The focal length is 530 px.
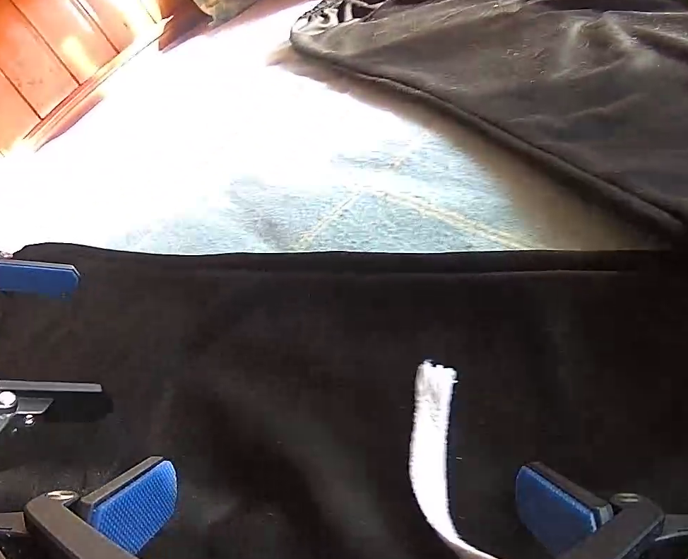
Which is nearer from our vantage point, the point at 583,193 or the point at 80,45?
the point at 583,193

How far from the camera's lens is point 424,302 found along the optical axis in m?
0.201

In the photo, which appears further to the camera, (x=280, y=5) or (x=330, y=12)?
(x=280, y=5)

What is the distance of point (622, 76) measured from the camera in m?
0.257

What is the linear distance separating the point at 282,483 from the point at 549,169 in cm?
17.3

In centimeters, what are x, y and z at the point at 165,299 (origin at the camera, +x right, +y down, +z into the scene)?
(-10.6, 1.0, 30.1)

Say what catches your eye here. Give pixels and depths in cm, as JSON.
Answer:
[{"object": "pants", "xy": [331, 352], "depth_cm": 20.9}, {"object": "drawstring", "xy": [430, 459], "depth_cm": 15.5}]

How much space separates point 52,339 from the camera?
34.7cm

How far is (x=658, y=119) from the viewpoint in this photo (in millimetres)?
218

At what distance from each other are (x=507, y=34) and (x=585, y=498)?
0.366 meters

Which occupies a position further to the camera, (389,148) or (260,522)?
(389,148)

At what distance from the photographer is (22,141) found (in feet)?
3.499

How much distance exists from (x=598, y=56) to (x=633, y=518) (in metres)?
0.297

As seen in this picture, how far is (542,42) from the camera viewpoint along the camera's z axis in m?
0.325

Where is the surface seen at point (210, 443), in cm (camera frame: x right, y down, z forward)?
(-5.6, 6.7, 20.6)

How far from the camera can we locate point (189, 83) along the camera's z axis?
2.328 feet

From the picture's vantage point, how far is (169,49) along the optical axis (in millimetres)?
1112

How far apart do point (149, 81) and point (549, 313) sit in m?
0.950
